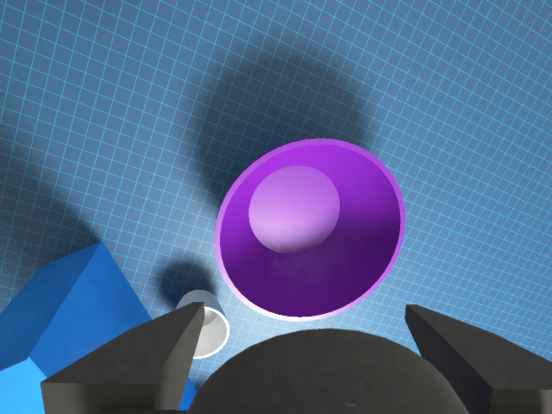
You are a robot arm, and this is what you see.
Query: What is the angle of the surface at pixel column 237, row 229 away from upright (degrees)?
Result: 35°
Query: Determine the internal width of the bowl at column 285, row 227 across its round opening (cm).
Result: 11.9 centimeters
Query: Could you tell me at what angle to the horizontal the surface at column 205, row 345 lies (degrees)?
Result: 80°
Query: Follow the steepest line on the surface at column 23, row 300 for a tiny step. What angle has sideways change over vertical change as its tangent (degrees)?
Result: 0°
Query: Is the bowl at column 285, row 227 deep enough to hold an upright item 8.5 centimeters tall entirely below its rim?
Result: No
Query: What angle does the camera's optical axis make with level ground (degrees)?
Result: 68°
